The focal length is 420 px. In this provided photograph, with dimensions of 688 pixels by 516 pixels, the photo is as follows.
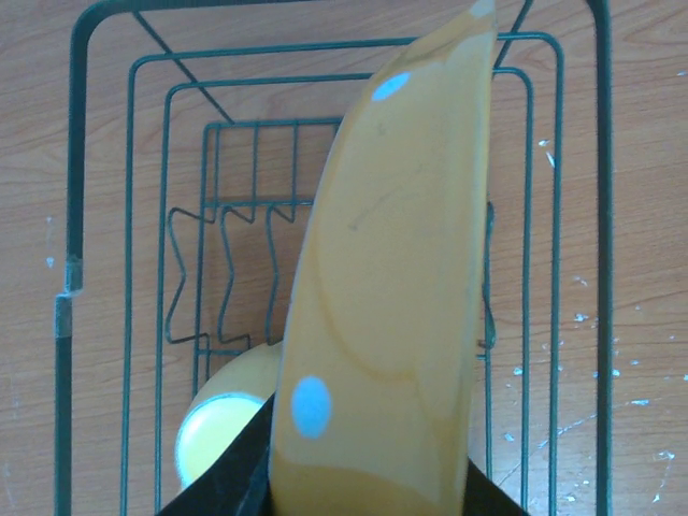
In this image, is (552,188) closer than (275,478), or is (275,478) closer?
(275,478)

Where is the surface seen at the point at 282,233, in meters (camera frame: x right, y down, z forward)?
(-0.043, -0.019, 0.315)

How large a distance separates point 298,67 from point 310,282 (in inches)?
11.32

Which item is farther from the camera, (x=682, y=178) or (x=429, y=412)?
(x=682, y=178)

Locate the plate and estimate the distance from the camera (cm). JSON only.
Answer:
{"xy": [398, 301], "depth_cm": 6.6}

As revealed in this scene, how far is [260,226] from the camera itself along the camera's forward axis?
1.039 ft

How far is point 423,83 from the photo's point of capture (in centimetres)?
7.5

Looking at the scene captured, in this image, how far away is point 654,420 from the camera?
0.920 ft

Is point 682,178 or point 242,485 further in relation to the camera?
point 682,178

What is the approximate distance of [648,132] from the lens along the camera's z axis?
0.286m

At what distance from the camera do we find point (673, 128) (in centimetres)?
28.4

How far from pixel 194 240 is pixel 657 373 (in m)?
0.342

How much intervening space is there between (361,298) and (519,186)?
0.265 meters

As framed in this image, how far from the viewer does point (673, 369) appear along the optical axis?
280 millimetres

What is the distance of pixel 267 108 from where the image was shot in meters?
0.319

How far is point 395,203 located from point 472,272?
0.017 metres

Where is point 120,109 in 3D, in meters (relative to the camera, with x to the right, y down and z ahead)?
(-0.176, -0.120, 0.334)

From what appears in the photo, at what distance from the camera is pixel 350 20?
313 mm
